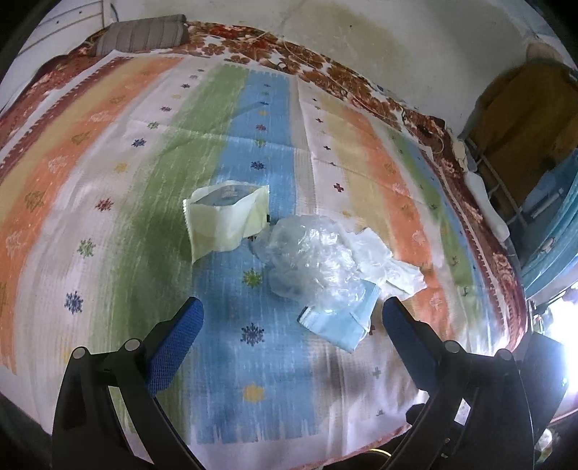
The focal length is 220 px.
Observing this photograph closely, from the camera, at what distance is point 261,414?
0.157 m

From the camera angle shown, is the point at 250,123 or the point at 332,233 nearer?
the point at 332,233

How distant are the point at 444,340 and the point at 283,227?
1.152 feet

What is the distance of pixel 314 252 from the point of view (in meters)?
0.201

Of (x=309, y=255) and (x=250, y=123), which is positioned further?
(x=250, y=123)

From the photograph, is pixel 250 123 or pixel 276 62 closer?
pixel 250 123

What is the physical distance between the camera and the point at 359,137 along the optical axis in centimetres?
52.7

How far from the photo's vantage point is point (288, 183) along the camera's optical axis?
0.322 metres

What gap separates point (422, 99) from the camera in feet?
2.857

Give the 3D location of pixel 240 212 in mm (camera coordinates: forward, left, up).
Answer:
(198, 47, 25)

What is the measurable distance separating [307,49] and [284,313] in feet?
3.374

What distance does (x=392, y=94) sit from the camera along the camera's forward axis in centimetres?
85.9

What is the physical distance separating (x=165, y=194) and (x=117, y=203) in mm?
64

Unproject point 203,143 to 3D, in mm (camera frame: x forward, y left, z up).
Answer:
(301, 137, 148)

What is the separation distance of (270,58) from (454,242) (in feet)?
2.785

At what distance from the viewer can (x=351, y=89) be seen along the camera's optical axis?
736 millimetres

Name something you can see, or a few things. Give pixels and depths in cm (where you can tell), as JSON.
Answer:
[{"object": "pale yellow pouch", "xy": [226, 222], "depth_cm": 19.1}, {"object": "striped bedspread", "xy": [108, 224], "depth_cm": 18.1}, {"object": "grey pillow", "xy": [141, 34]}, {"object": "blue face mask", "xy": [337, 321], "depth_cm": 21.8}]

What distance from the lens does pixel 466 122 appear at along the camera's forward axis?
2.997ft
